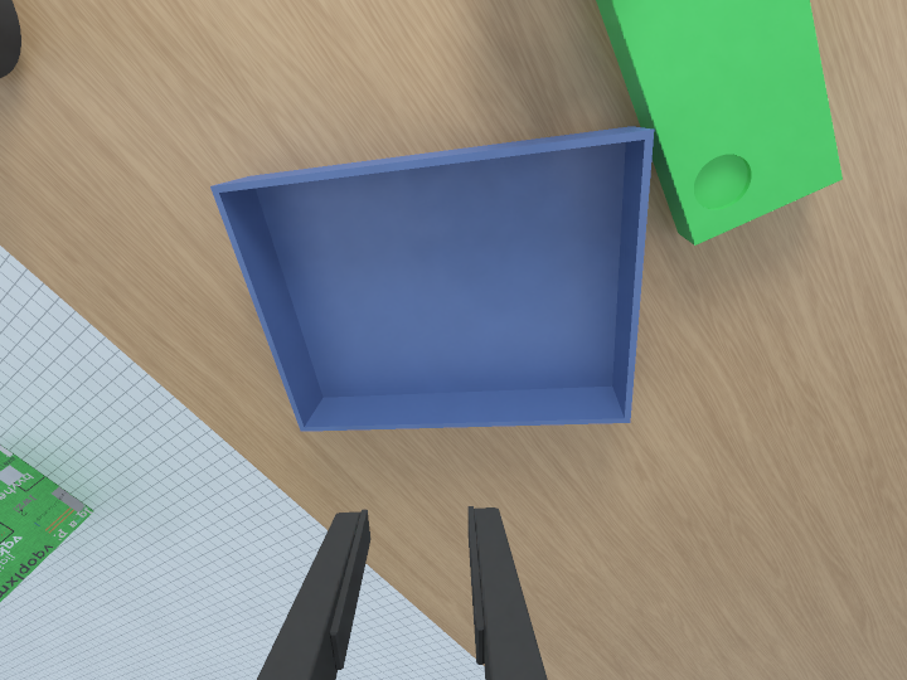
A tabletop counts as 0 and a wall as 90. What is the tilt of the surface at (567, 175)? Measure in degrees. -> 0 degrees.
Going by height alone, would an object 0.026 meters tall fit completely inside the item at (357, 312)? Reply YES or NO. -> YES.
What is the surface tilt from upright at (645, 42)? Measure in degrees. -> 90 degrees.
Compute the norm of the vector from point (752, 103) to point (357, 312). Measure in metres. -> 0.311 meters.
